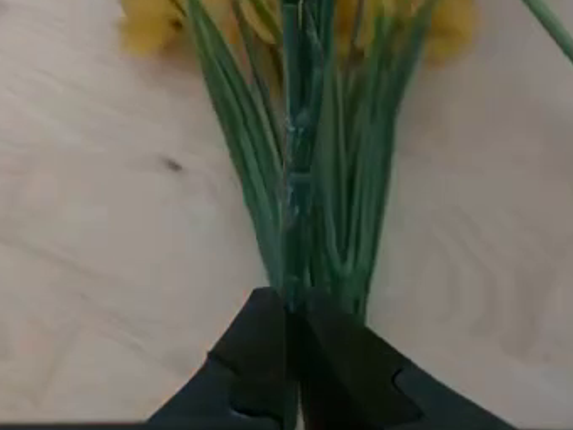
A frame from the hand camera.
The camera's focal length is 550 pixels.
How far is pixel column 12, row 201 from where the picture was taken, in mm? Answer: About 180 millimetres
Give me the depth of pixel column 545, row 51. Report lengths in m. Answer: About 0.202 metres
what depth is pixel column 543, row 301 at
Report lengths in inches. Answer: About 6.8 inches
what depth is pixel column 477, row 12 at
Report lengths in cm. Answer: About 20.7 centimetres
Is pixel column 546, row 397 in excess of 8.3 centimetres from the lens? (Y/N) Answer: Y
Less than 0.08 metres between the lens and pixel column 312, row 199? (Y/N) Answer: N
